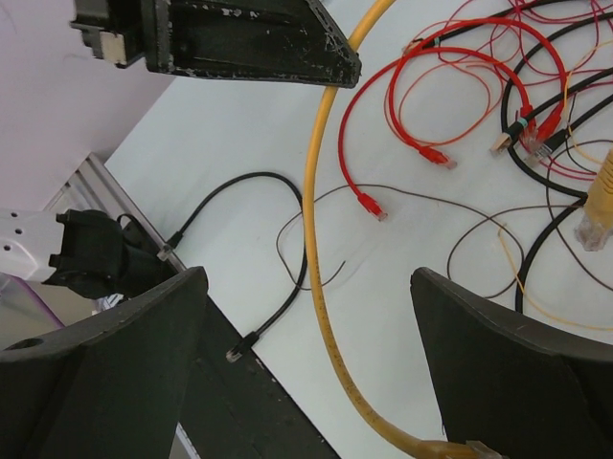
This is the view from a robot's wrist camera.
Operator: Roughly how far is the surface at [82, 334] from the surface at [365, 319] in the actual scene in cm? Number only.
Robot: 33.0
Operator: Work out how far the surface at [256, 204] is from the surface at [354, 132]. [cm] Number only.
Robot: 15.5
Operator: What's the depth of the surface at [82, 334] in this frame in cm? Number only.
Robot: 8.1
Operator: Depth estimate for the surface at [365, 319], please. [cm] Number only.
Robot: 38.5
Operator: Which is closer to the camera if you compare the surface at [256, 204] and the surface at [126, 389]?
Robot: surface at [126, 389]
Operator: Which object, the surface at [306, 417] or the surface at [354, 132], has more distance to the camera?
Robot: surface at [354, 132]
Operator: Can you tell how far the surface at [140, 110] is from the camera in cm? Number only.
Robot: 68.7
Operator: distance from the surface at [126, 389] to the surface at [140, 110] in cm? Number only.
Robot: 71.0
